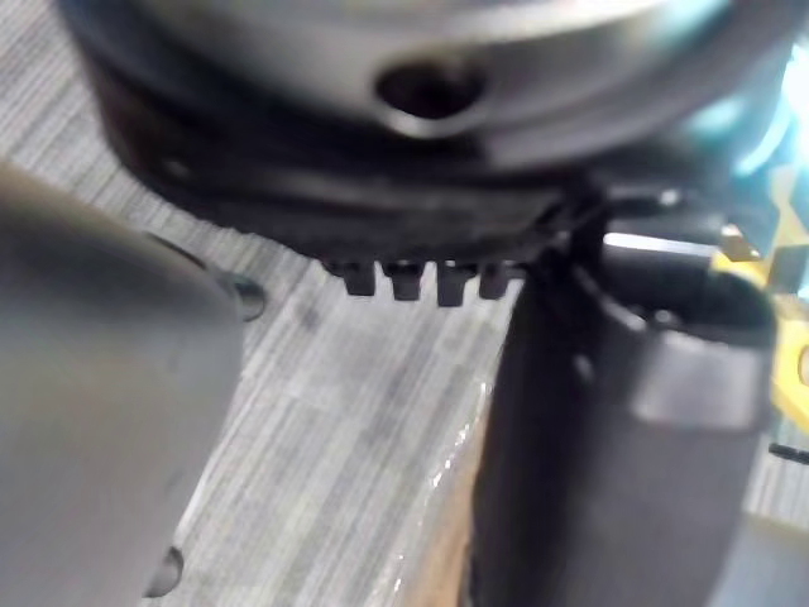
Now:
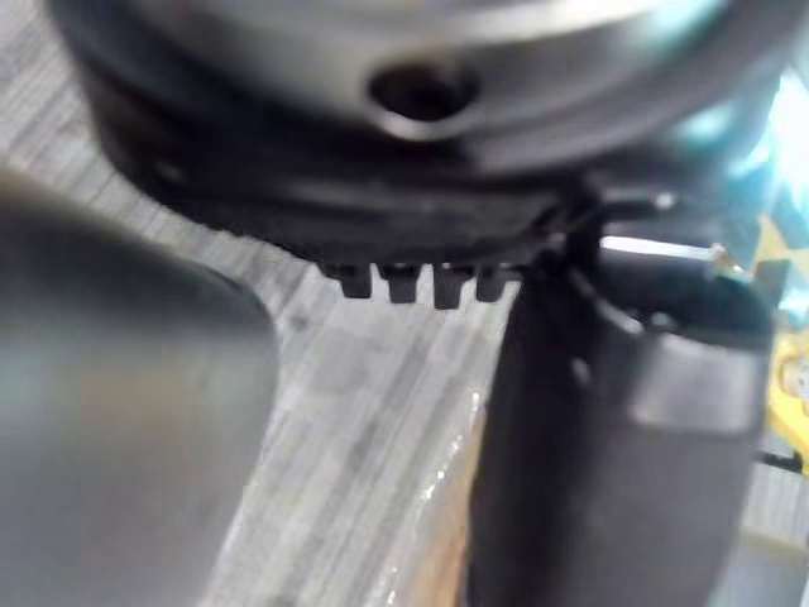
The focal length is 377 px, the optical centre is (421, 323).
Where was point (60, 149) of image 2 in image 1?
[71, 139]
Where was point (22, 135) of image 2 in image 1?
[34, 125]
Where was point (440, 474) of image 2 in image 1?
[447, 463]
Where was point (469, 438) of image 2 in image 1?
[476, 428]
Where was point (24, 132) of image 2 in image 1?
[36, 122]
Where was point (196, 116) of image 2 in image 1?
on the gripper
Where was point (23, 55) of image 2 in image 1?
[34, 46]
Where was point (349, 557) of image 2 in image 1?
[356, 543]
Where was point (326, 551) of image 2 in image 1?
[333, 538]
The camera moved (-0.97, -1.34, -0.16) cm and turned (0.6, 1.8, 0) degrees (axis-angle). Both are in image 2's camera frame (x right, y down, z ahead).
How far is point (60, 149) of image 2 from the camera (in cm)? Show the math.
Match in image 1: (71, 139)
Lens distortion: small
With the camera's turn undone = (71, 139) rotated by (-0.6, -1.8, 0) degrees = (50, 138)
Disparity in y = 138 - 149 = -11 px
Pixels from centre = 138 - 323 = -185 px
Depth = (focal length · move down - pixels from centre · move ahead) / disparity = (377 · (-1.34) - (-185) · (-0.16)) / (-11) = (-505.18 - 29.6) / (-11) = -534.78 / (-11) = 48.6 cm
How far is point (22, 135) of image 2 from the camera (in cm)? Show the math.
Match in image 1: (34, 125)
Lens distortion: too large to triangulate
Depth ≈ 46.9 cm
